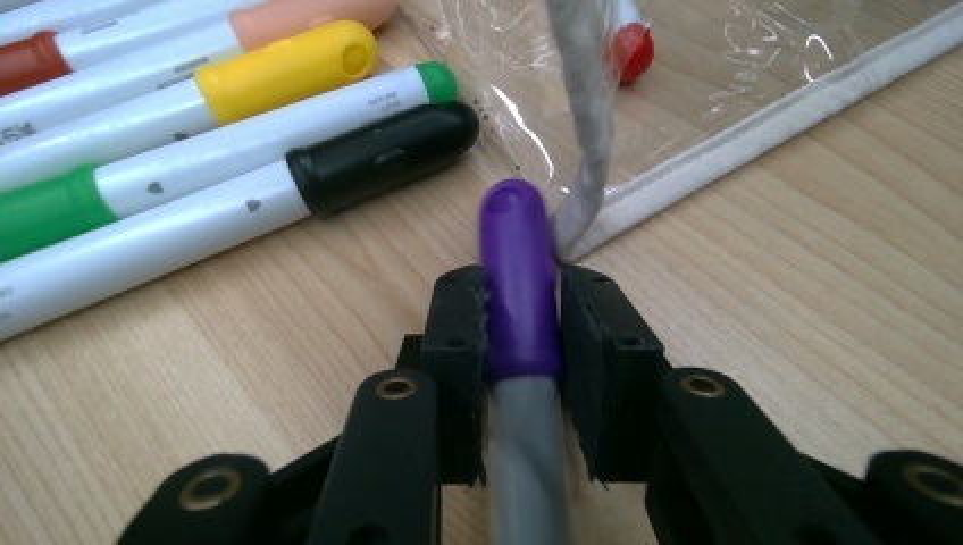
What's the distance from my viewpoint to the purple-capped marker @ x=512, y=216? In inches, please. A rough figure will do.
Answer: Maybe 4 inches.
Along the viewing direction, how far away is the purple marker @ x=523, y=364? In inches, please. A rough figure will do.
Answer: Roughly 3 inches from the viewpoint.
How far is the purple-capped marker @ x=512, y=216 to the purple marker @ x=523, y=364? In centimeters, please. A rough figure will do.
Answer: Close to 3 centimeters.
